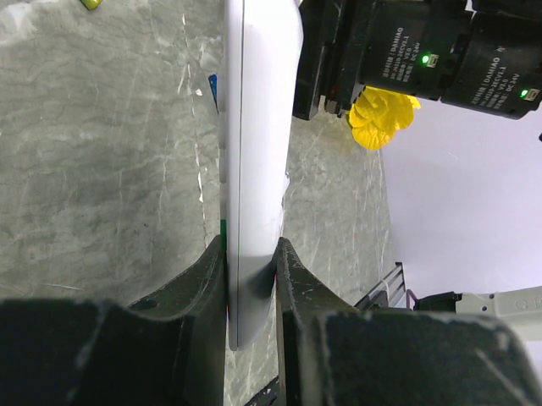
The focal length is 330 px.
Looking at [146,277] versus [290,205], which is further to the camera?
[290,205]

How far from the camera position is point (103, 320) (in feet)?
0.107

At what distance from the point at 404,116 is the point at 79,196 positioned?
1.703 feet

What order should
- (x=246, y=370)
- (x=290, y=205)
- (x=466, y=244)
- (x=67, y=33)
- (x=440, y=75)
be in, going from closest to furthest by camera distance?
1. (x=67, y=33)
2. (x=440, y=75)
3. (x=246, y=370)
4. (x=290, y=205)
5. (x=466, y=244)

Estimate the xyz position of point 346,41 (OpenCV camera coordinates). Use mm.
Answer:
(49, -104, 208)

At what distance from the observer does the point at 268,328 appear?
310mm

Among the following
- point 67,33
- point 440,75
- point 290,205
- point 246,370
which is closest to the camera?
point 67,33

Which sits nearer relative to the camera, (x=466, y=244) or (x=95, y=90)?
(x=95, y=90)

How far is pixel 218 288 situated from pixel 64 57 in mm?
162

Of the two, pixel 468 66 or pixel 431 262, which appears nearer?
pixel 468 66

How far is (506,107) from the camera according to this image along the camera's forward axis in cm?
20.0

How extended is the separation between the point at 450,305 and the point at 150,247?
0.428m

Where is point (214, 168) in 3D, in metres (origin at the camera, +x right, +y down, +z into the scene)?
(-0.045, -0.029, 0.268)

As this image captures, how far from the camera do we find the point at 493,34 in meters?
0.188

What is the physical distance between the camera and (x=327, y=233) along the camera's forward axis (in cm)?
44.6

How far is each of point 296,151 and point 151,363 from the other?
0.366 meters

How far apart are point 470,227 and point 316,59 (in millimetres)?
657

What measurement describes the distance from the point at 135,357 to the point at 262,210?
0.214 ft

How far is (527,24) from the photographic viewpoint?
0.610ft

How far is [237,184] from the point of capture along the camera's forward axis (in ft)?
0.305

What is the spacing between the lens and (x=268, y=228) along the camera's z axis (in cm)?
10.6

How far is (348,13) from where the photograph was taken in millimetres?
201

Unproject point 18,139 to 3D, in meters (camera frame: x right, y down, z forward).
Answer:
(-0.118, -0.031, 0.154)
